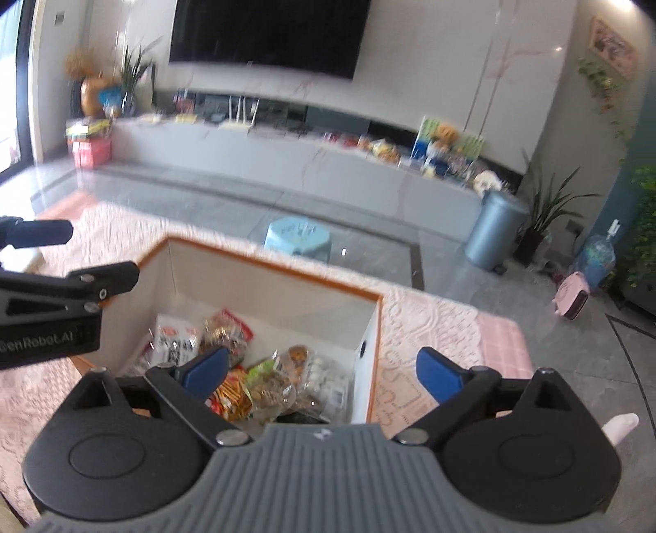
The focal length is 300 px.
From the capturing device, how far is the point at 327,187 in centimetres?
163.6

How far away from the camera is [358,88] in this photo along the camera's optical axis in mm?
1482

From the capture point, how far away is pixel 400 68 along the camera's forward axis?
1361 mm

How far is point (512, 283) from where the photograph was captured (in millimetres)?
1444

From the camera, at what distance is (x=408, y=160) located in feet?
5.30

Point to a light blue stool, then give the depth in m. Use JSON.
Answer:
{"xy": [297, 238], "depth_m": 1.078}

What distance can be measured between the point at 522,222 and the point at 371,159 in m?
0.85

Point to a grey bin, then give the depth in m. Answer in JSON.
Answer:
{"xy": [494, 230], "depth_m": 1.364}

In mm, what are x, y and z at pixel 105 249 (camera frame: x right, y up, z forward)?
(-414, 52, 474)

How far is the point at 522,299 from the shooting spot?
4.428 feet

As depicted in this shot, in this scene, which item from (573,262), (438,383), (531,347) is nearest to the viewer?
(438,383)

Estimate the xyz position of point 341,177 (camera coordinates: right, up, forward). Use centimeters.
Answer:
(9.1, 52.8, 158.5)

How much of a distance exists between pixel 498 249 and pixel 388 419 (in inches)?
53.91

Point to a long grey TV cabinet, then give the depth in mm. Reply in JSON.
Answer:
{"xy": [286, 164], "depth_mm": 1594}

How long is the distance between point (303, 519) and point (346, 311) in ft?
1.11

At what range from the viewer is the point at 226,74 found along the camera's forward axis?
1.52m

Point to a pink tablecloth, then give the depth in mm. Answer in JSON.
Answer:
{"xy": [434, 328], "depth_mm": 493}

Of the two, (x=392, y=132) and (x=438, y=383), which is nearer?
(x=438, y=383)

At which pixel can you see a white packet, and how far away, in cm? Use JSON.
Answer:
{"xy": [176, 340], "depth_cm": 33.0}

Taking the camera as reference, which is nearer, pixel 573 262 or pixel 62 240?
pixel 62 240

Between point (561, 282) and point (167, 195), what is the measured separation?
95.77 inches

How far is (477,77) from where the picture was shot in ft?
4.22
